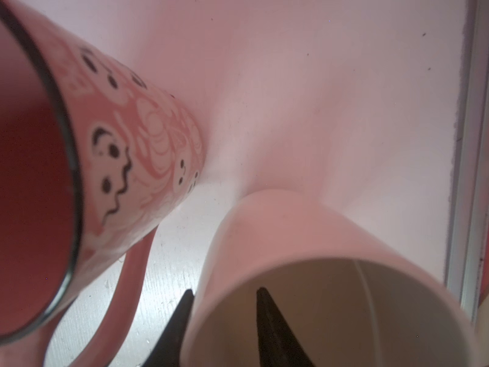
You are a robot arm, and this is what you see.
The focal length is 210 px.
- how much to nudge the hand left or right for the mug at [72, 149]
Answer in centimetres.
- 3.0 cm to the left
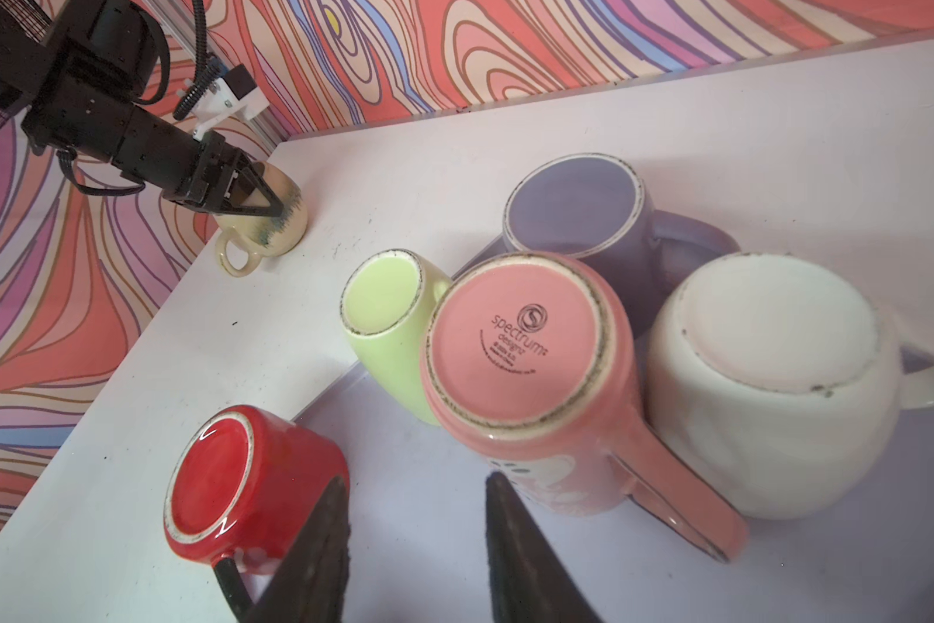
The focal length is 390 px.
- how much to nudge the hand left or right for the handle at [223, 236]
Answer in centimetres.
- 20.3 cm to the left
